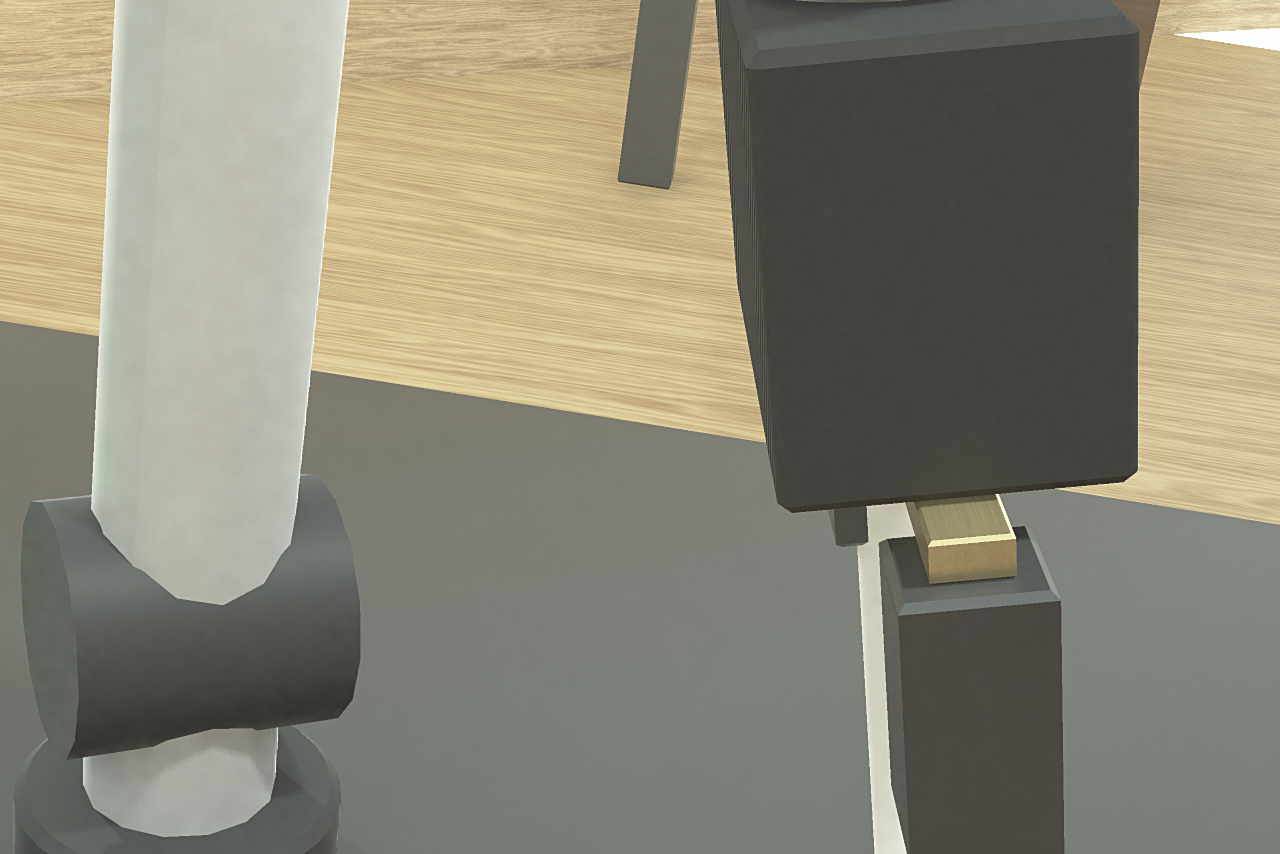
Which of these two is further from the camera: pixel (433, 420), pixel (29, 719)? -> pixel (433, 420)
How far are pixel (433, 420) and pixel (331, 516) from each other (cm)? Leave out the unit. -> 41.8
is pixel (24, 471) more distant from the lens than pixel (331, 516)
(yes/no) -> Yes.
How far does the camera sit from pixel (149, 796) (cm)? Leave out the unit. -> 75.9
the depth at pixel (1168, 477) (cm)? Leave out the unit. -> 293.4
what depth is pixel (288, 798) at
Answer in cm. Leave out the unit. -> 79.5
How far apart are pixel (1168, 477) and pixel (24, 471) in real space, point to point (cm)? Leave out the unit. -> 212.7
